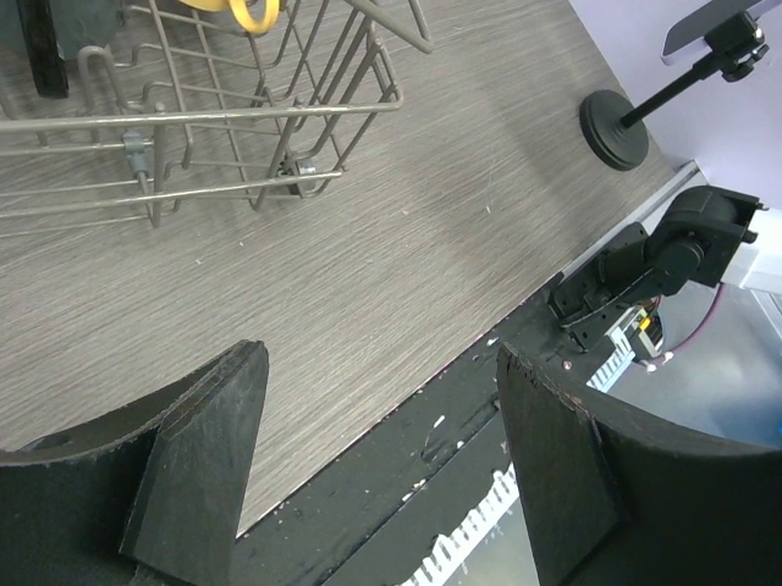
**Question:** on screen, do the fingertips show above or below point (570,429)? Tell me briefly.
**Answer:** In the photo, the fingertips are above point (570,429).

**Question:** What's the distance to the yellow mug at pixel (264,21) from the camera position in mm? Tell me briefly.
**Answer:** The yellow mug at pixel (264,21) sits about 340 millimeters away.

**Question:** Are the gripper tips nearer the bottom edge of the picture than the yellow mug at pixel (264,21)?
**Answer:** Yes.

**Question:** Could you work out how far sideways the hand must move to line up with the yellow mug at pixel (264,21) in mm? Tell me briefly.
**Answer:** Approximately 85 millimeters to the left.

